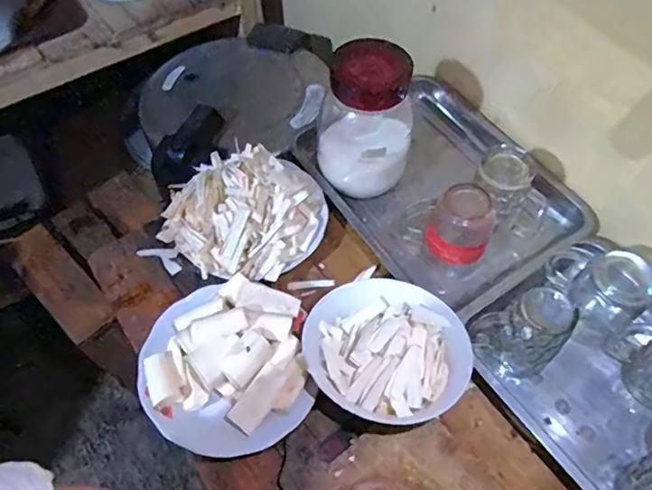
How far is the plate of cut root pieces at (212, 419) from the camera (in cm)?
61.3
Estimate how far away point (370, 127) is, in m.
0.67
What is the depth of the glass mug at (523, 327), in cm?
62.1
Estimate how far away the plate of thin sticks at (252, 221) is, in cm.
71.2
